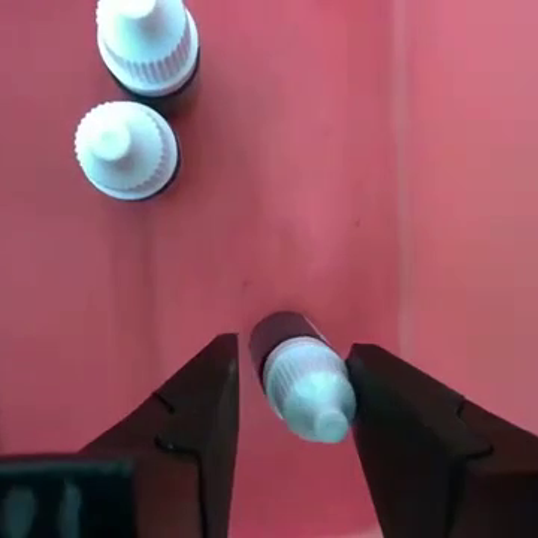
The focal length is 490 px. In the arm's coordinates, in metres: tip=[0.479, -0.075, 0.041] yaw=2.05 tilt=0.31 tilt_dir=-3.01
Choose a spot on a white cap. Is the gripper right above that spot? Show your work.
White cap: at (304, 380)
Where the gripper would land: (300, 357)
Offset right in the picture ≈ -0.004 m
Offset up in the picture ≈ 0.000 m
Picture right, in the arm's axes = (cos(yaw), sin(yaw)) = (cos(2.05), sin(2.05)) = (-0.461, 0.887)
Picture up, in the arm's axes = (-sin(yaw), cos(yaw)) = (-0.887, -0.461)
Move = offset right × picture right + offset up × picture up = -0.004 × (-0.461, 0.887) + 0.000 × (-0.887, -0.461) = (0.002, -0.004) m
Target = tip + move = (0.479, -0.075) + (0.002, -0.004) = (0.481, -0.079) m
Distance to move = √(0.002² + (-0.004)²) = 0.004 m
Lined up (within 0.02 m)? 0.004 < 0.02, so yes
